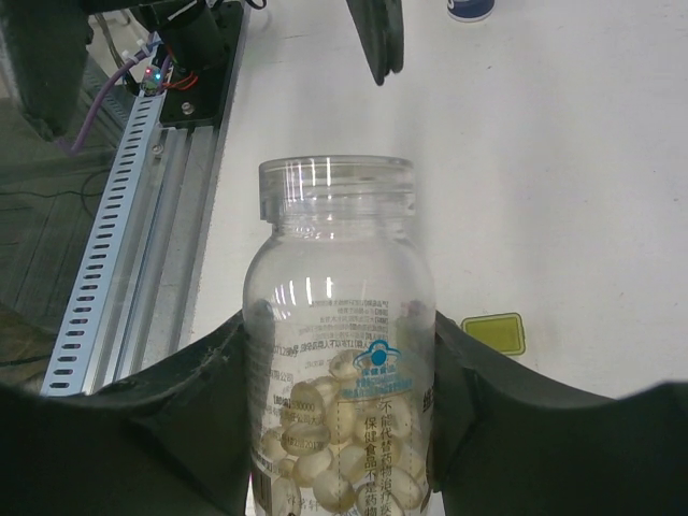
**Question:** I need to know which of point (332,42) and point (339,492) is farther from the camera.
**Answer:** point (332,42)

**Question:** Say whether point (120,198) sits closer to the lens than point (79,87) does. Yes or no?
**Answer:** no

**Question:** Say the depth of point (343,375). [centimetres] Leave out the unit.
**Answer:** 9.0

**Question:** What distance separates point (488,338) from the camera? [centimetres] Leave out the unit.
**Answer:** 28.2

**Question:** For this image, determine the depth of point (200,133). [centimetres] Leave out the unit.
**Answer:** 44.8

